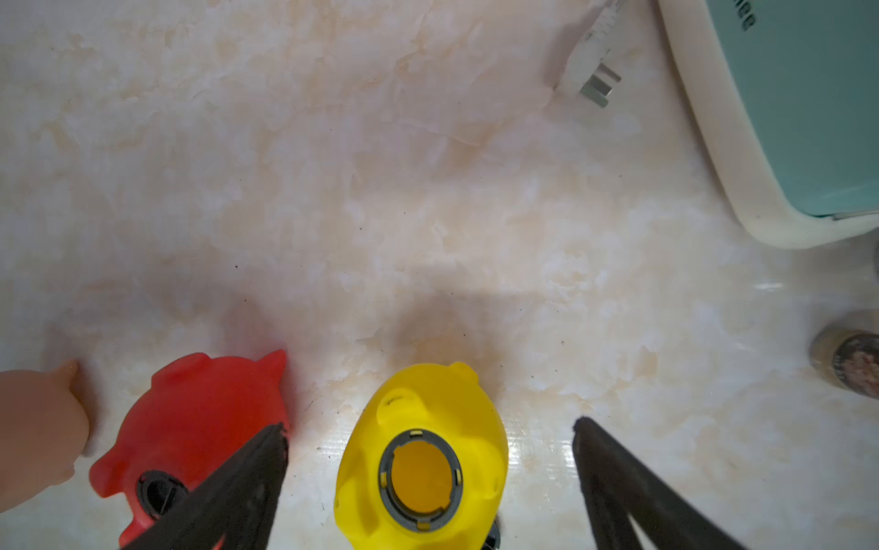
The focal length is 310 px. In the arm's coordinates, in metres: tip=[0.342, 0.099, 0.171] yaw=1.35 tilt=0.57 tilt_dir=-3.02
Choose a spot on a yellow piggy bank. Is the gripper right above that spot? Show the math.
Yellow piggy bank: pixel (429, 395)
Going straight down, the gripper lands at: (471, 345)
Error right in the picture: about -0.017 m
Error up in the picture: about -0.011 m
Picture right, in the arm's axes = (cos(yaw), sin(yaw)) = (cos(1.35), sin(1.35)) = (0.219, 0.976)
Picture up, in the arm's axes = (-sin(yaw), cos(yaw)) = (-0.976, 0.219)
Move = error right * picture right + error up * picture up = -0.017 * (0.219, 0.976) + (-0.011) * (-0.976, 0.219) = (0.007, -0.019) m
Goal = tip + move = (0.342, 0.099) + (0.007, -0.019) = (0.349, 0.080) m
Distance to move = sqrt(0.007^2 + (-0.019)^2) = 0.02025 m
Lined up (within 0.02 m)? 0.02025 >= 0.02, so no
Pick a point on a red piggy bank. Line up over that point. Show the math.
Red piggy bank: pixel (200, 409)
Going straight down, the gripper lands at: (471, 345)
Error right in the picture: about -0.173 m
Error up in the picture: about -0.033 m
Picture right, in the arm's axes = (cos(yaw), sin(yaw)) = (cos(1.35), sin(1.35)) = (0.219, 0.976)
Picture up, in the arm's axes = (-sin(yaw), cos(yaw)) = (-0.976, 0.219)
Move = error right * picture right + error up * picture up = -0.173 * (0.219, 0.976) + (-0.033) * (-0.976, 0.219) = (-0.006, -0.176) m
Goal = tip + move = (0.342, 0.099) + (-0.006, -0.176) = (0.336, -0.077) m
Distance to move = sqrt((-0.006)^2 + (-0.176)^2) = 0.176 m
Lined up already (within 0.02 m)? 0.176 >= 0.02, so no
